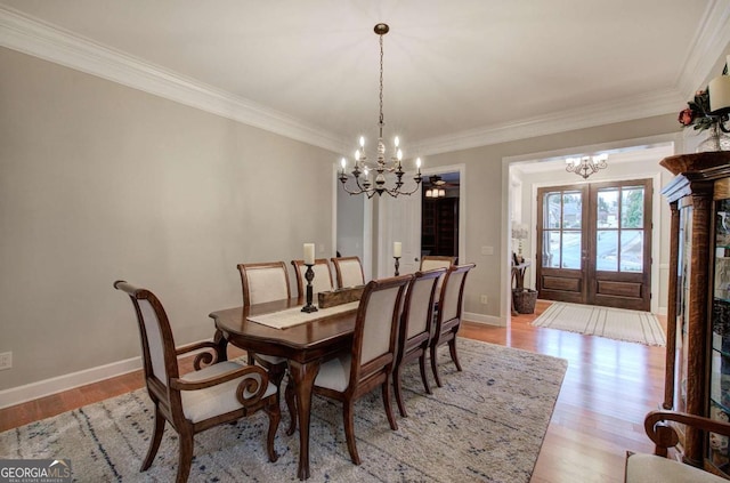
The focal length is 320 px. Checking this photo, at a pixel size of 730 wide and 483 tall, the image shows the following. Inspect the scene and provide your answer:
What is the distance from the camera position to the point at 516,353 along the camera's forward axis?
3436 millimetres

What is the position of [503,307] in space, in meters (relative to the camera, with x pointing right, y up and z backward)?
(1.93, -0.92, -4.47)

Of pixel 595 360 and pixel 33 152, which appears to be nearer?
pixel 33 152

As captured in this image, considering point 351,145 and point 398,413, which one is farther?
point 351,145

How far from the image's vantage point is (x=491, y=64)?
281cm

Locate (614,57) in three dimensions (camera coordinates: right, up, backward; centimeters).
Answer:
(210, 155, -270)

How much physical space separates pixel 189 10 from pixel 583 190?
256 inches

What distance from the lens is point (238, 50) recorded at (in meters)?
2.65

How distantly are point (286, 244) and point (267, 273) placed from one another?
4.84ft

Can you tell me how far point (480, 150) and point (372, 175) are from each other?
1923 millimetres

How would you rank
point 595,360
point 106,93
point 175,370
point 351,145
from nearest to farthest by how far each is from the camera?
point 175,370
point 106,93
point 595,360
point 351,145

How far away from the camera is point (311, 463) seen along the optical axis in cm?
175

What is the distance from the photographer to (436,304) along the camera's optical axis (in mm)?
2781

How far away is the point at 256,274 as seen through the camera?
2.71 meters

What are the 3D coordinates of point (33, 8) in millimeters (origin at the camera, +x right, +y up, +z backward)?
(-2259, 1587, -2184)

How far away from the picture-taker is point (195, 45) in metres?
2.58

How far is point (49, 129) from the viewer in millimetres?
2449

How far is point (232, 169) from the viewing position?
3.63 m

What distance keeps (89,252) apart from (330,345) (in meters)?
2.31

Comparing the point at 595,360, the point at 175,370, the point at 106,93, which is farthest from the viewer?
the point at 595,360

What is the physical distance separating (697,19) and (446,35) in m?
1.68

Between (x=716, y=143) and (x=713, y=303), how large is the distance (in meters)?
0.77
